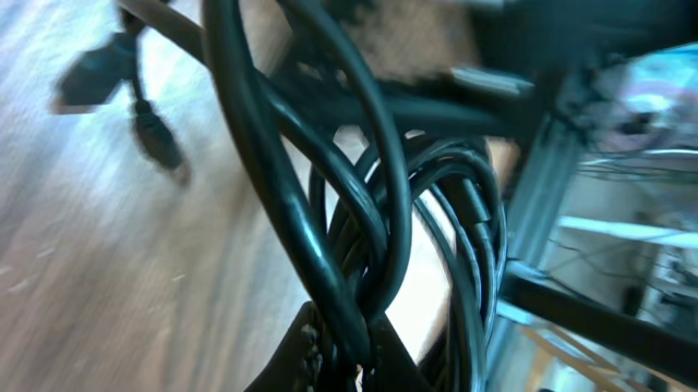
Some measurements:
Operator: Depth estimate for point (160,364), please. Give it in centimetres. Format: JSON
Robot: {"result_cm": 20.8}
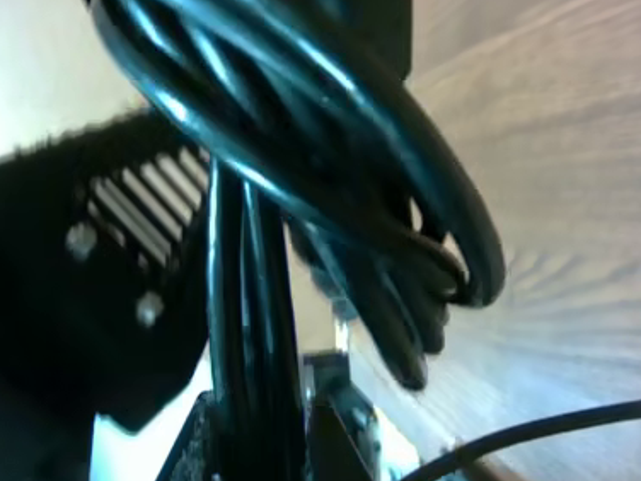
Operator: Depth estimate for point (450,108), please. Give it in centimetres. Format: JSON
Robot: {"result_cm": 50.0}
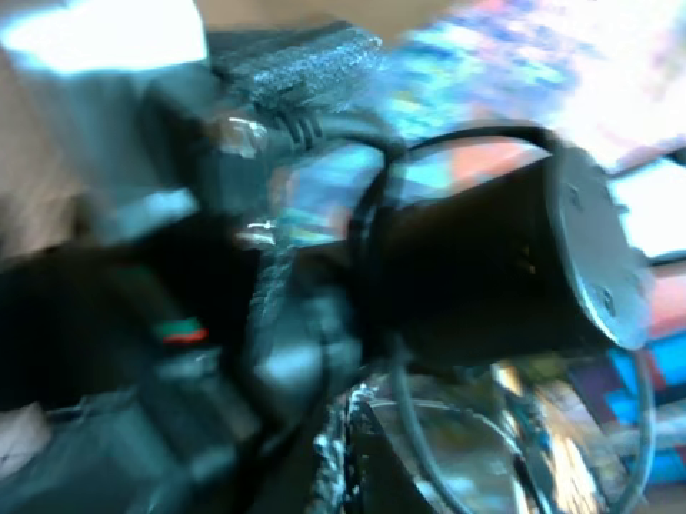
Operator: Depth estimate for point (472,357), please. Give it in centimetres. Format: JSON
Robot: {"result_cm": 13.9}
